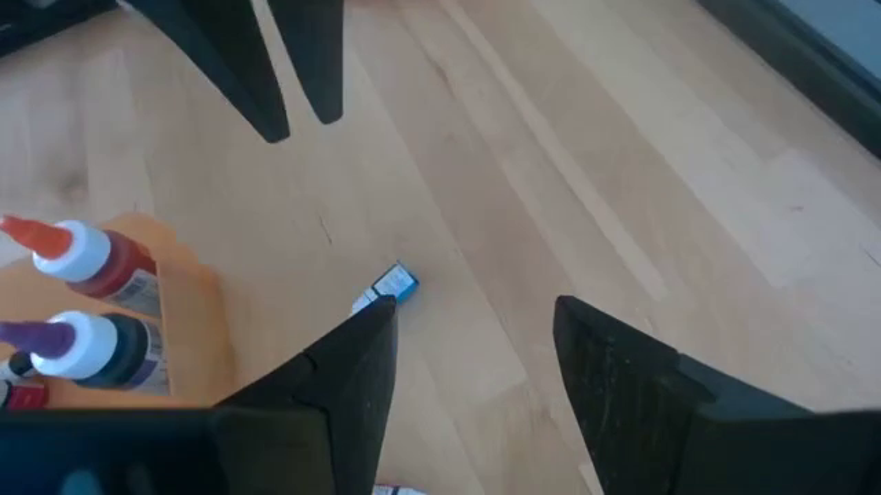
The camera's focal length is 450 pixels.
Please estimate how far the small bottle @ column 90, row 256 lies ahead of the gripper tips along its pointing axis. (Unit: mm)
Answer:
roughly 100 mm
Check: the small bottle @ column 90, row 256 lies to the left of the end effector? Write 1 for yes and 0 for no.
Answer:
1
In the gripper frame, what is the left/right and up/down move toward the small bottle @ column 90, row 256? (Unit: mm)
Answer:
left: 178 mm, down: 23 mm
